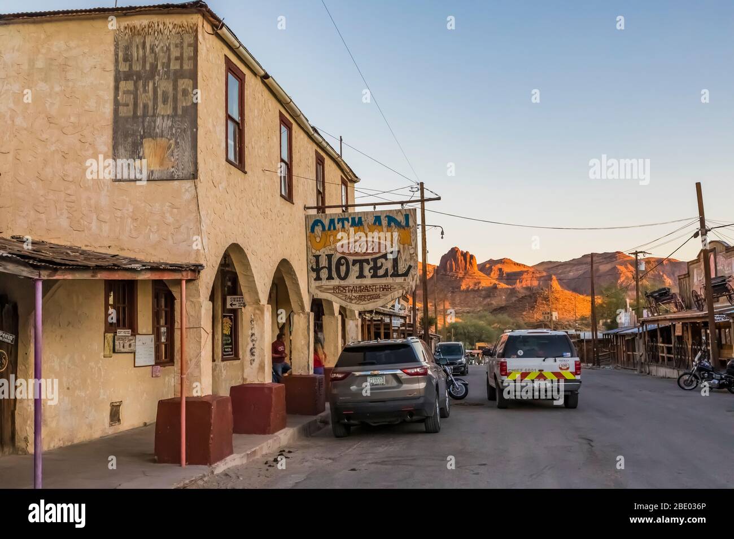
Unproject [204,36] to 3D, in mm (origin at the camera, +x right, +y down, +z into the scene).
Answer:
(-2616, -3750, 10992)

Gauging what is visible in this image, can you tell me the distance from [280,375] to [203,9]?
846 cm

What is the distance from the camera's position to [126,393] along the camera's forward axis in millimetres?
12305

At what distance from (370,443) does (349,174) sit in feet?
45.7

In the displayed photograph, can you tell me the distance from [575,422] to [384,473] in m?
6.50

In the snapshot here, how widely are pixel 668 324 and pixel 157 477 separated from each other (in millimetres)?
40472

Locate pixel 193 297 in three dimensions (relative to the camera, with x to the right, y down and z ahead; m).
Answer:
(-2.59, 0.43, 10.22)

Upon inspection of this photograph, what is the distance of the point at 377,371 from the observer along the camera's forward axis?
39.2 feet

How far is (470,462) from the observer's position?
362 inches

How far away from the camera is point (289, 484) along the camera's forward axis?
8141 millimetres

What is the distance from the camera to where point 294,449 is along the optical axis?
446 inches

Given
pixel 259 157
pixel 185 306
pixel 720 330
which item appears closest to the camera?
pixel 185 306

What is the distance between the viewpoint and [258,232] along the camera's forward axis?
1358 centimetres

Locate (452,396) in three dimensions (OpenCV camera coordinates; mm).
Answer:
(2486, 3700, 19891)

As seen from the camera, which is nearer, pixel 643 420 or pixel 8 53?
pixel 8 53

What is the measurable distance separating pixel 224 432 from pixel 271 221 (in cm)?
606

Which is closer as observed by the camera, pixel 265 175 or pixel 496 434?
pixel 496 434

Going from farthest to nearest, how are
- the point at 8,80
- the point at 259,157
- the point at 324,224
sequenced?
the point at 324,224 → the point at 259,157 → the point at 8,80

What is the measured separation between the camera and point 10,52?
11.3 meters

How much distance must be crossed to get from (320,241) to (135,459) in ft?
28.6

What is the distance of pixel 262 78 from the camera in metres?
14.0

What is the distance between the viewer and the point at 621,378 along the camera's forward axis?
110ft
